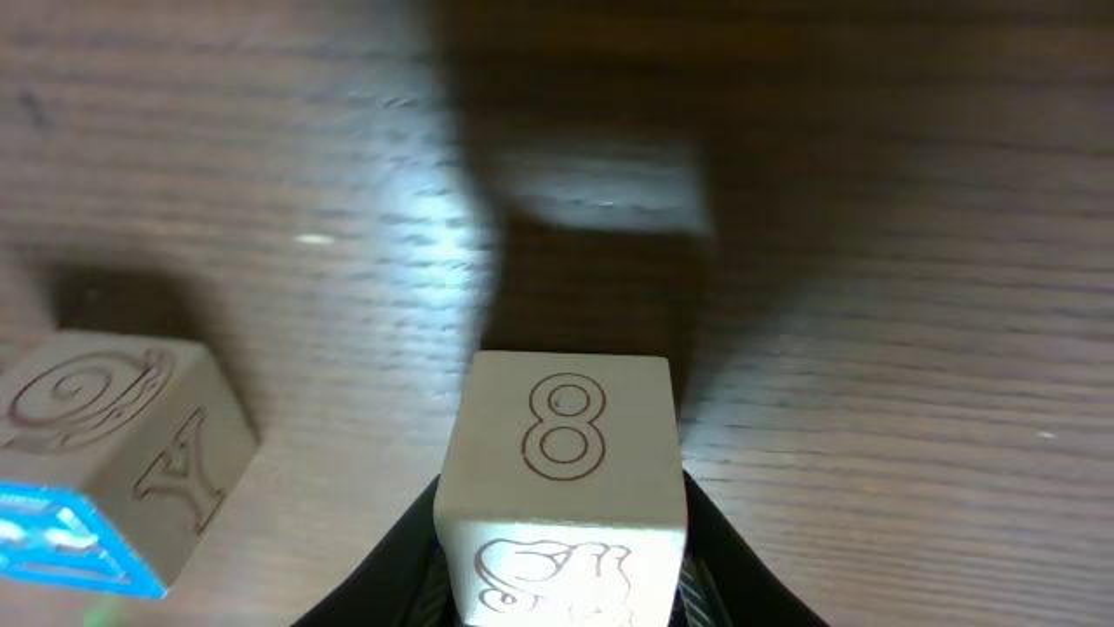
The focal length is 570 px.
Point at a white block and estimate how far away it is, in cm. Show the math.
Pixel: (559, 504)
Edges: (439, 489), (683, 489)
Span in the image = 683 - 439 = 244 px
True span ≈ 3.0 cm
Distance from the camera = focal length · true span / span in the image = 570 · 3.0 / 244 = 7.0 cm
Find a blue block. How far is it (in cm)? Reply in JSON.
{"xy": [63, 547], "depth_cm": 8.3}
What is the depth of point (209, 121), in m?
0.071
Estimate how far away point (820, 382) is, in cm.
8.7
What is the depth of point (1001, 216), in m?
0.068
